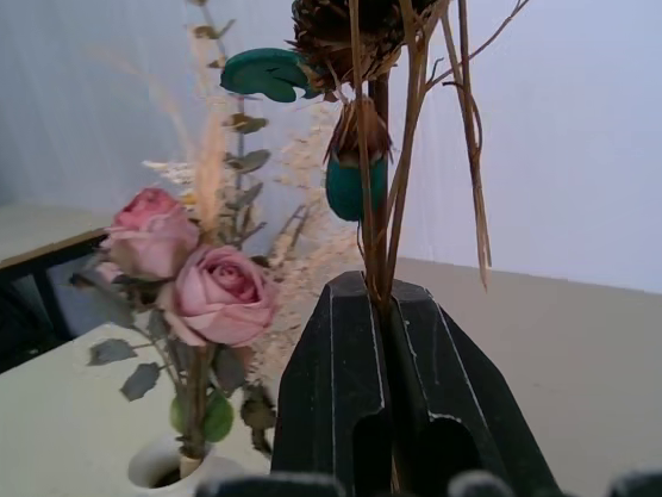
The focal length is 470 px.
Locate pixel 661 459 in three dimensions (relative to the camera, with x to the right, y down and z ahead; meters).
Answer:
(0.263, 0.168, 0.370)

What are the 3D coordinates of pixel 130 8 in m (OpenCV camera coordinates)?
(-0.389, -0.465, 0.903)

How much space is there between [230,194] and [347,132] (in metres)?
0.158

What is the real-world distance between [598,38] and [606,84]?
0.049 m

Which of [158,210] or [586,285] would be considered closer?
[158,210]

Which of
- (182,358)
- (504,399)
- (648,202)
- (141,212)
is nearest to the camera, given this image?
(504,399)

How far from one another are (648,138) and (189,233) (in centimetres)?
52.2

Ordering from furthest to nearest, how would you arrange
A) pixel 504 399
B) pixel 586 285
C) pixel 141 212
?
1. pixel 586 285
2. pixel 141 212
3. pixel 504 399

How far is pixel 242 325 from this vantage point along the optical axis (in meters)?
0.215

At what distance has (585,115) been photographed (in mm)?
538

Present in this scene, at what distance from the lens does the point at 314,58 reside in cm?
8.9

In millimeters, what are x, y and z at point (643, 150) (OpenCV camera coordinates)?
(349, -109, 517)

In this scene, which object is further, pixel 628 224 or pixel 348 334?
pixel 628 224

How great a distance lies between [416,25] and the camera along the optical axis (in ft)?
0.268

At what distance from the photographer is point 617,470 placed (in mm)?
366

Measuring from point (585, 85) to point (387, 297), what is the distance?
56.0cm

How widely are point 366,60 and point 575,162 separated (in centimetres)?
56.3

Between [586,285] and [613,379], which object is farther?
[586,285]

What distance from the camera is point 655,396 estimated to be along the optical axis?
17.08 inches

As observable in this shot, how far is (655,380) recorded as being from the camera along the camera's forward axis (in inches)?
17.87

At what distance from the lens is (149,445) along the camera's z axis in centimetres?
27.7

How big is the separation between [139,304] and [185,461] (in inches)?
4.01

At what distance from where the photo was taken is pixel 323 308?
0.078m
